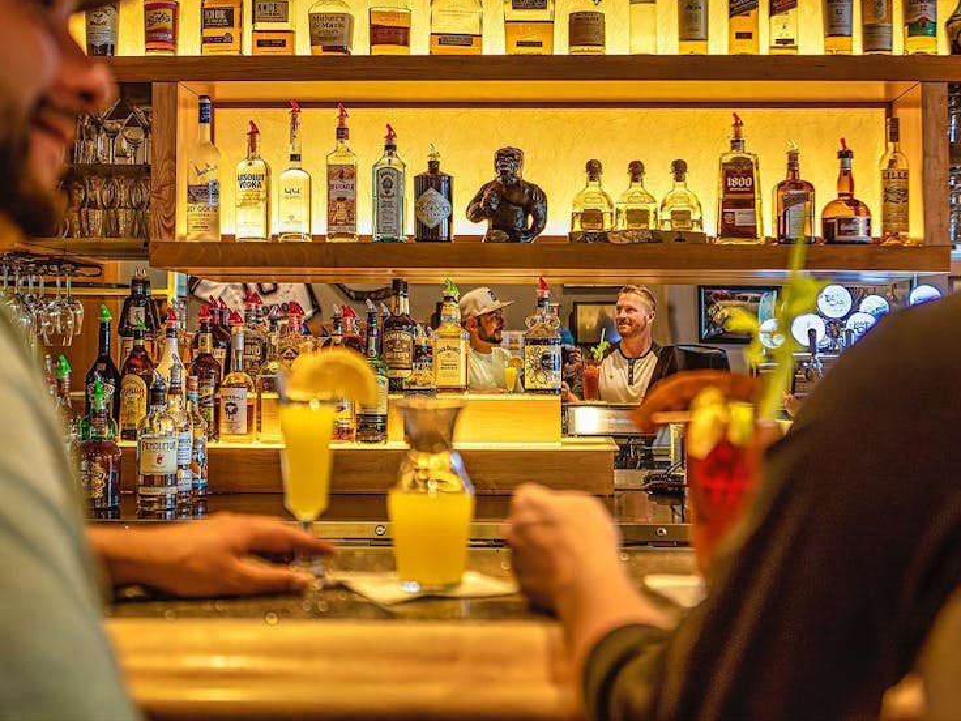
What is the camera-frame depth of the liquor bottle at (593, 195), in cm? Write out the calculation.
Opposite edges: (596, 159), (590, 242)
True size across the view ≈ 22.7 cm
Size in pixels = √((596 - 590)² + (242 - 159)²) = 83 px
Focal length ≈ 1110 px
Depth = focal length · true size / size in pixels = 1110 · 22.7 / 83 = 303.6 cm
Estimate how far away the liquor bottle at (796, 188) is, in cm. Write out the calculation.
Opposite edges: (792, 142), (792, 244)
True size across the view ≈ 26.9 cm
Size in pixels = 244 - 142 = 102 px
Depth = focal length · true size / size in pixels = 1110 · 26.9 / 102 = 292.7 cm
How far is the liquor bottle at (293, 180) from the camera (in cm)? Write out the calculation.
Opposite edges: (295, 101), (292, 241)
True size across the view ≈ 38.3 cm
Size in pixels = √((295 - 292)² + (241 - 101)²) = 140 px
Depth = focal length · true size / size in pixels = 1110 · 38.3 / 140 = 303.7 cm
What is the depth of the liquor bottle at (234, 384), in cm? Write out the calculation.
Opposite edges: (237, 314), (236, 441)
True size across the view ≈ 33.8 cm
Size in pixels = √((237 - 236)² + (441 - 314)²) = 127 px
Depth = focal length · true size / size in pixels = 1110 · 33.8 / 127 = 295.4 cm
